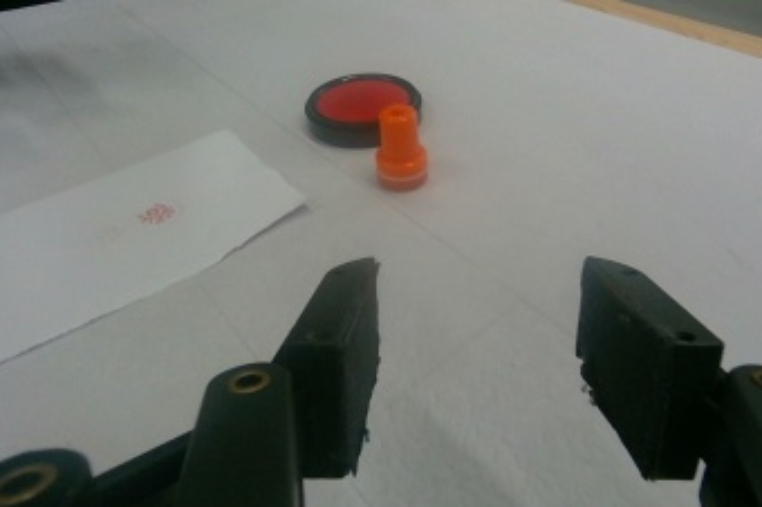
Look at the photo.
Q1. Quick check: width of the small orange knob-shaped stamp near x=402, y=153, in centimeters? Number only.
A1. 2.0

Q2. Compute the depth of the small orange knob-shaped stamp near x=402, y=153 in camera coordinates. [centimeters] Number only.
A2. 23.5

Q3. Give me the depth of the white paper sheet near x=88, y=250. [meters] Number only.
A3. 0.221

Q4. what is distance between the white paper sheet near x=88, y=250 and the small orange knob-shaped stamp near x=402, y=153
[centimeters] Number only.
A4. 15.1

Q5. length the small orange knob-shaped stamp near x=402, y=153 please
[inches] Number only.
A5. 1.6

